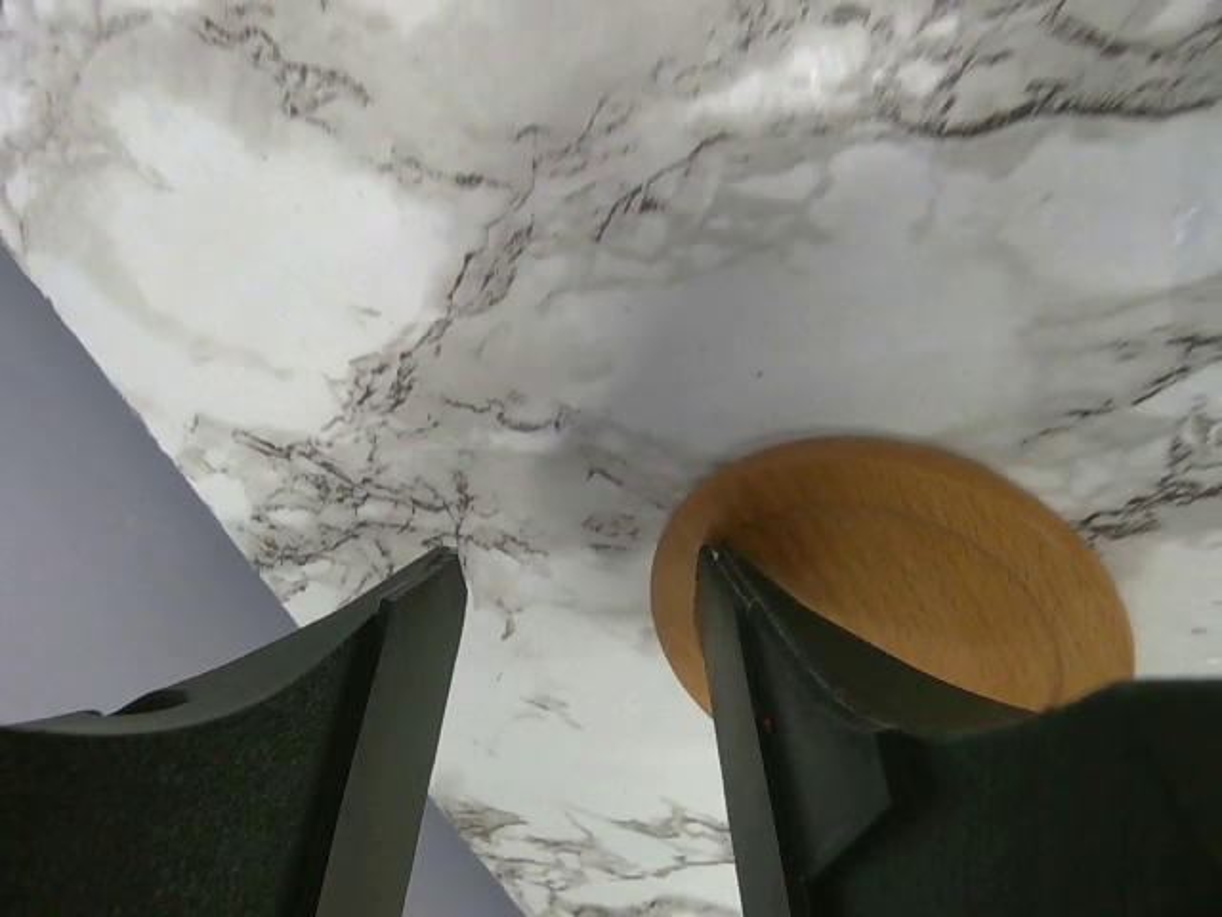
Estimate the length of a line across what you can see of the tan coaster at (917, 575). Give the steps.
Physical span ≈ 8.6 cm
Opposite edges: (651, 576), (1106, 571)
Apparent span = sqrt((1106 - 651)^2 + (576 - 571)^2) = 455 px
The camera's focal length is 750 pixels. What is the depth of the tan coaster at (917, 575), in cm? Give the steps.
Distance = focal length * physical span / apparent span = 750 * 8.6 / 455 = 14.2 cm
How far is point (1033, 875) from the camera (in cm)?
4.0
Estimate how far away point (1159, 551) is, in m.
0.120
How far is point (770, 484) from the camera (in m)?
0.143
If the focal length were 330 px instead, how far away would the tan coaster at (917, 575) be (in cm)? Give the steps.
Distance = focal length * physical span / apparent span = 330 * 8.6 / 455 = 6.2 cm
